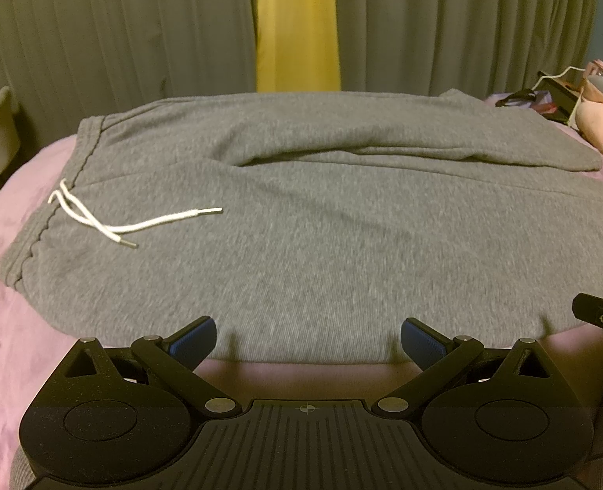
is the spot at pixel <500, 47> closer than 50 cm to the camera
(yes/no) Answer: No
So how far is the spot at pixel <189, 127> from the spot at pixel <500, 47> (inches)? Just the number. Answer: 55.5
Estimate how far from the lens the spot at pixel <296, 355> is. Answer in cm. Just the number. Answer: 19.0
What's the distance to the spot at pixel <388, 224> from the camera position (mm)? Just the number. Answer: 268
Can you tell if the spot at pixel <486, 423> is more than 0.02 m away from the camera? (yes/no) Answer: Yes
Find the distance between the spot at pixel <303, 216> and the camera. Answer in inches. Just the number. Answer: 10.6
